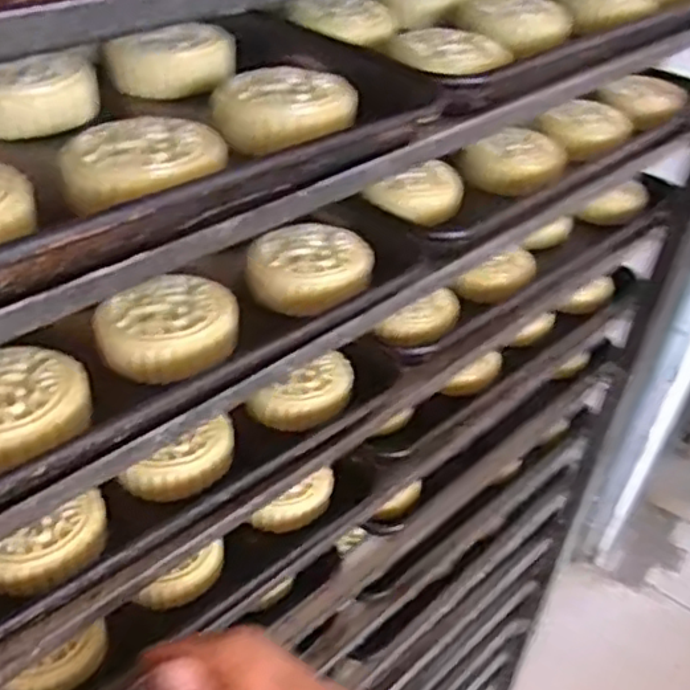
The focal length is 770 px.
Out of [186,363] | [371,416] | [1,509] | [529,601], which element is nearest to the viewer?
[1,509]

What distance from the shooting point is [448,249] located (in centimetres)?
48.2

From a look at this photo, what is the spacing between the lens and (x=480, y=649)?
3.445ft

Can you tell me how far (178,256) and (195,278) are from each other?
0.118 metres

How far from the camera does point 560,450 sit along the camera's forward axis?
872 millimetres

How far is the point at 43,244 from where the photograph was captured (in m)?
0.270

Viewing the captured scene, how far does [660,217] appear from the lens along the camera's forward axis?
0.702 metres

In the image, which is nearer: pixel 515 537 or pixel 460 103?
pixel 460 103

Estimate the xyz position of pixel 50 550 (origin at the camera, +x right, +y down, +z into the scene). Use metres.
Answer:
(-0.154, 0.108, 0.395)

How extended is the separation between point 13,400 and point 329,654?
44.6 cm

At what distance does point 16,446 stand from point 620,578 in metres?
1.659

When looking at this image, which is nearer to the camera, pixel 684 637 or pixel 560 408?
pixel 560 408

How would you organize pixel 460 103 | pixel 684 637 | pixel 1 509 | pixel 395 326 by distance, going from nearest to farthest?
pixel 1 509, pixel 460 103, pixel 395 326, pixel 684 637

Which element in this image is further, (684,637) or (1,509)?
(684,637)

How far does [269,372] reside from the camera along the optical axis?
1.287 ft

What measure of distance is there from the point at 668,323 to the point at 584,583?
2.262ft

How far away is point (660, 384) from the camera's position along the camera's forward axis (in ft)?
4.654

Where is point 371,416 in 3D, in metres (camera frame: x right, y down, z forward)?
(0.017, 0.047, 0.502)

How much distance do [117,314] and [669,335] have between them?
116.6cm

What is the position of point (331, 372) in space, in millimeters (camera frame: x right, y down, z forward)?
(-9, 19, 517)

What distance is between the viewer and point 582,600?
1694 millimetres

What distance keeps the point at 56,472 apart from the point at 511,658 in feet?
3.302

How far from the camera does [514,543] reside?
3.014 feet
